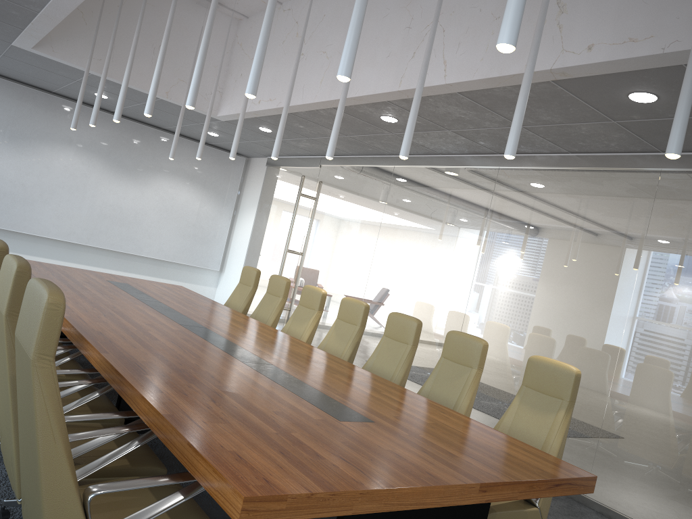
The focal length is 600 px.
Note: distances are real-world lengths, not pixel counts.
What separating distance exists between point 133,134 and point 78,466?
30.9 feet

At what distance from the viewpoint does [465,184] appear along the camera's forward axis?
308 inches

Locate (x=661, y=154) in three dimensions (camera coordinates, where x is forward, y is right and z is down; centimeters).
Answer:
(583, 307, -102)

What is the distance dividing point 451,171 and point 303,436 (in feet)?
19.1

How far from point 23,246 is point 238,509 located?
10264 mm

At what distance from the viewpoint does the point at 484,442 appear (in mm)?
3586

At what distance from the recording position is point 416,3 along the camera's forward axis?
5.81 m

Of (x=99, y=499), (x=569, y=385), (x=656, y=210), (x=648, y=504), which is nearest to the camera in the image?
(x=99, y=499)

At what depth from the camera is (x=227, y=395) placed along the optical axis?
10.8 ft

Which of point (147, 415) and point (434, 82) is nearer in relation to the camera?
point (147, 415)

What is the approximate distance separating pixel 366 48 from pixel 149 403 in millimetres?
4700

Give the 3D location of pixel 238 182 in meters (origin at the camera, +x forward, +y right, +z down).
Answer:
(12.77, -2.30, -1.63)

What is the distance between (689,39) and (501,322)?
3.93 metres

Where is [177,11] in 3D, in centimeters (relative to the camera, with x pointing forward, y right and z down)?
(862, -242, -356)

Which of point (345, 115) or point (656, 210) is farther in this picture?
point (345, 115)

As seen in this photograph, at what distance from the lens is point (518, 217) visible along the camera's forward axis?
7.06 metres

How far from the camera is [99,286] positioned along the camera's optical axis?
21.4 ft

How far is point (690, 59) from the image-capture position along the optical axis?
2.94 m

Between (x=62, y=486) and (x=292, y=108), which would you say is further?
(x=292, y=108)

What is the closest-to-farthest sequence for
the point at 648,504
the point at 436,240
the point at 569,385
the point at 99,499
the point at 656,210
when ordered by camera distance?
the point at 99,499, the point at 569,385, the point at 648,504, the point at 656,210, the point at 436,240

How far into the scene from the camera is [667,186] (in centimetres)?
576

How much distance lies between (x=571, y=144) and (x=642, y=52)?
8.07 ft

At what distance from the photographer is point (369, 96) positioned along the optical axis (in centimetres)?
623
